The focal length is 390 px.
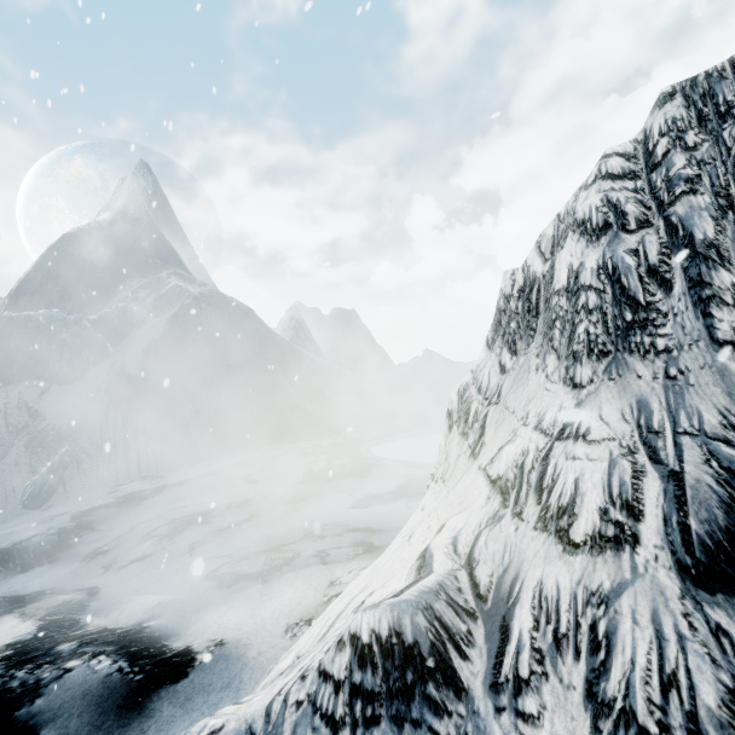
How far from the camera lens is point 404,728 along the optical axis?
167 centimetres

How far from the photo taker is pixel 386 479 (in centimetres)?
1025

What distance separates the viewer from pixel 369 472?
11.1 m

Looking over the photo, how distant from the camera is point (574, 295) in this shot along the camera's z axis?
284cm

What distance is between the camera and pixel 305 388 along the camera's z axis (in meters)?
23.8

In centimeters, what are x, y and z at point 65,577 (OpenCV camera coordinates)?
(-596, 415, 757)

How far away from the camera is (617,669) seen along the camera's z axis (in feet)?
4.90

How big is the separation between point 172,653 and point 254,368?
19518mm

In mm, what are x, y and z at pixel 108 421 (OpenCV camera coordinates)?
(-12201, 2561, 18162)

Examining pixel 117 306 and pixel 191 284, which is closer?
pixel 117 306

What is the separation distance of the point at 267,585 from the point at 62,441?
53.8 feet

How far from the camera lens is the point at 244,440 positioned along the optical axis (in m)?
19.6

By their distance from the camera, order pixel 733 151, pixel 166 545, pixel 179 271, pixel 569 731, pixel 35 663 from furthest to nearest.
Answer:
pixel 179 271, pixel 166 545, pixel 35 663, pixel 733 151, pixel 569 731

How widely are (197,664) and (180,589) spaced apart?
226 cm

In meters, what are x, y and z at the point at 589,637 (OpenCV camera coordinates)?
(0.95, 1.16, 1.64)

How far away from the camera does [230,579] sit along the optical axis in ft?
18.9

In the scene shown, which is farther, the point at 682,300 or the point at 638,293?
the point at 638,293

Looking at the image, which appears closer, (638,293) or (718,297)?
(718,297)

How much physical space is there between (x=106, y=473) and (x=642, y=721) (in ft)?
61.5

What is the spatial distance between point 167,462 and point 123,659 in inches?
577

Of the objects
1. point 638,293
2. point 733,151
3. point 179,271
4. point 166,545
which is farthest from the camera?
point 179,271

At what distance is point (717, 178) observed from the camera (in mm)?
2744

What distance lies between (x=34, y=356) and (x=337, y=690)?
2650 centimetres
